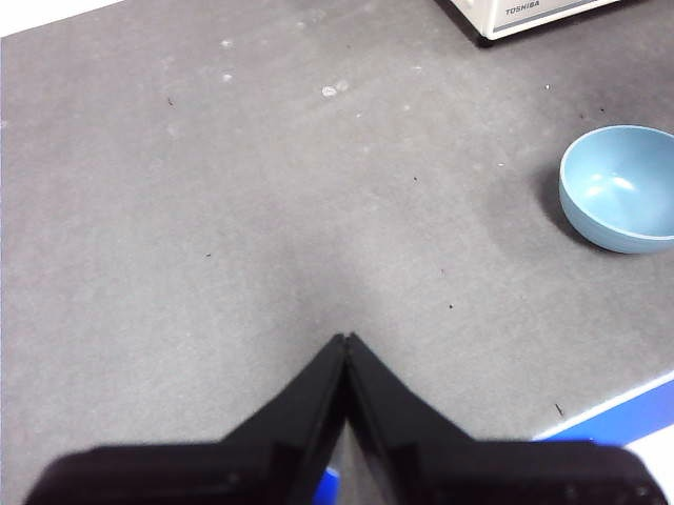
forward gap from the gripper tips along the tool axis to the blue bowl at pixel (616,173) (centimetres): 34
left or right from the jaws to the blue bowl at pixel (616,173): right
